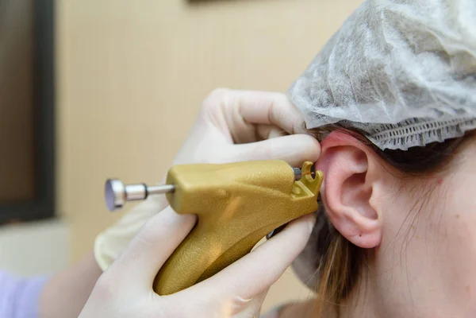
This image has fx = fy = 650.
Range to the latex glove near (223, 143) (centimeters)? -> ~42.9 centimeters
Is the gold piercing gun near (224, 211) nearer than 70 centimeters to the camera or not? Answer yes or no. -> yes
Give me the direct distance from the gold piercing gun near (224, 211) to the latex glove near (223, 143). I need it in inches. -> ~3.3 inches
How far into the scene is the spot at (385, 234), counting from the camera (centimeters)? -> ~38.8 centimeters
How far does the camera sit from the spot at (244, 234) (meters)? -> ~0.373 meters
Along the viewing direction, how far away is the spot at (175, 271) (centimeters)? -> ~36.9 centimeters
